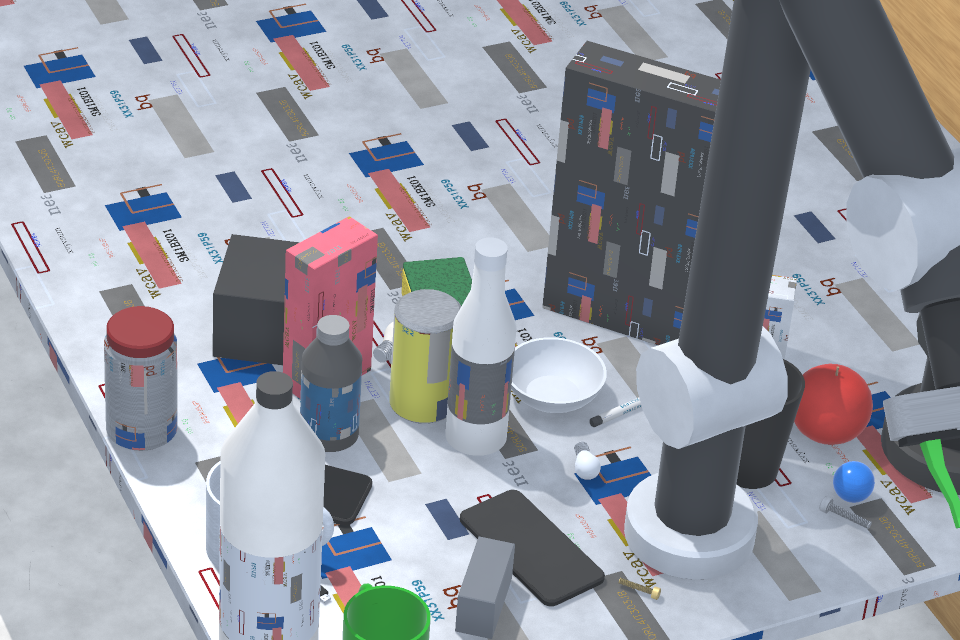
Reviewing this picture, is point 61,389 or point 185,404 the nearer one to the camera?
point 185,404

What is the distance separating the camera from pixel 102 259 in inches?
117.60

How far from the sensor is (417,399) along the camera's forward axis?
279.2 cm

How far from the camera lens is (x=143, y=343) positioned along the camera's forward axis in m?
2.679

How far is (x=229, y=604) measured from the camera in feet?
8.162

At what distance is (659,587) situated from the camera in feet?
8.716

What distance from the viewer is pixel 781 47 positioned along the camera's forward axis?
2.313 m

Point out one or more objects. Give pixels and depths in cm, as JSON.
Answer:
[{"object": "bowl", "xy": [556, 374], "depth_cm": 288.0}, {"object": "bottle", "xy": [332, 385], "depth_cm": 272.2}]

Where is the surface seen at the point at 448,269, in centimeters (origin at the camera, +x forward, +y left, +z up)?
(294.4, 3.2, 5.2)

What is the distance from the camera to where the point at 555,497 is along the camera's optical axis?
2744 millimetres

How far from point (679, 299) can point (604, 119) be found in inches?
8.31

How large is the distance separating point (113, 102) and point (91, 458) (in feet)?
2.073

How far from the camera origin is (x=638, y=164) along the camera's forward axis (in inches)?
110.72

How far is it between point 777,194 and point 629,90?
1.248ft

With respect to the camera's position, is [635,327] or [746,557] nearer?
[746,557]

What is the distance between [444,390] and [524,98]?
57.8cm

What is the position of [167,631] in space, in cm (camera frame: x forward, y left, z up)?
(344.2, 37.4, -37.3)

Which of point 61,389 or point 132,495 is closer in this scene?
point 132,495
